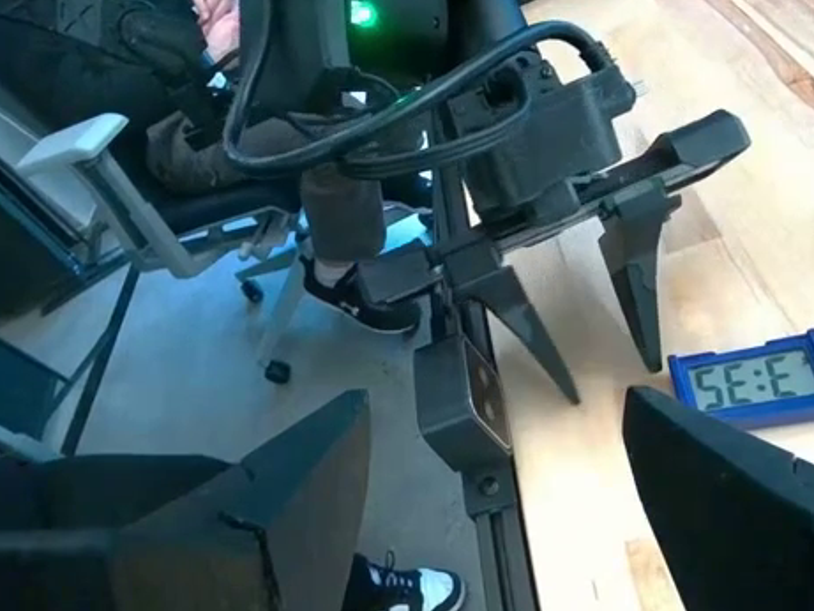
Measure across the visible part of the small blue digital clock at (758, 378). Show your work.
Actual span ≈ 3.4 cm
Endpoints: (753, 348), (768, 426)
Span in pixels = sqrt((768 - 753)^2 + (426 - 348)^2) = 79 px
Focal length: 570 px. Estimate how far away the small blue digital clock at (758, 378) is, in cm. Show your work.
Depth = focal length * actual span / span in pixels = 570 * 3.4 / 79 = 24.5 cm
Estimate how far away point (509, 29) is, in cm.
25.6
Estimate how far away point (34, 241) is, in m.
2.190
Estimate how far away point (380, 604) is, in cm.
99.0
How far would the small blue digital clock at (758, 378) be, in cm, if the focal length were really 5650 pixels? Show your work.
Depth = focal length * actual span / span in pixels = 5650 * 3.4 / 79 = 243.2 cm
